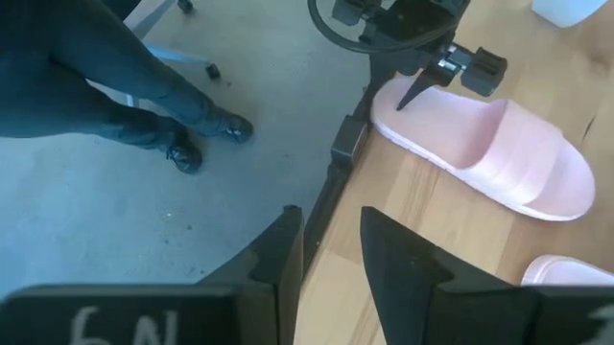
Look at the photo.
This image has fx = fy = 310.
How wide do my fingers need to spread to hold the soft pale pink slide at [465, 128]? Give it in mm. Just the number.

96

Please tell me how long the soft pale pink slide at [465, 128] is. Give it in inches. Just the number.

10.5

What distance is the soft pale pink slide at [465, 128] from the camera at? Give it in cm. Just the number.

37.7

